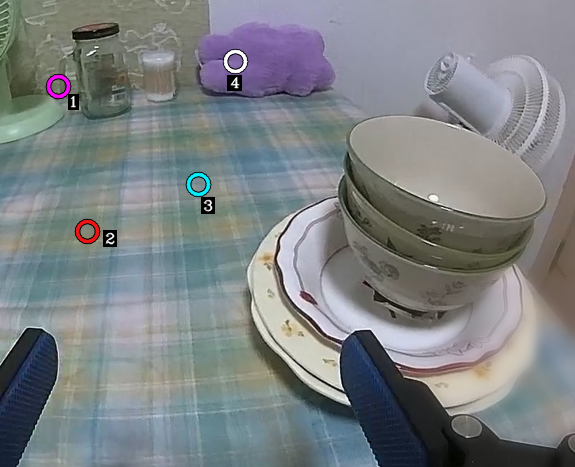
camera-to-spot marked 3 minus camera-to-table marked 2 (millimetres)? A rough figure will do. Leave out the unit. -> 80
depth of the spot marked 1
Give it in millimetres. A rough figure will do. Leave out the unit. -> 687
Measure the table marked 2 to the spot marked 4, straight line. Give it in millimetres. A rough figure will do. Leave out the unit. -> 424
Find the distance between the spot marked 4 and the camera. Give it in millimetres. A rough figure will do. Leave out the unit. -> 687
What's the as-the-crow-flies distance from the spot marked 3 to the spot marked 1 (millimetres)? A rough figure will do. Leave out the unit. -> 435
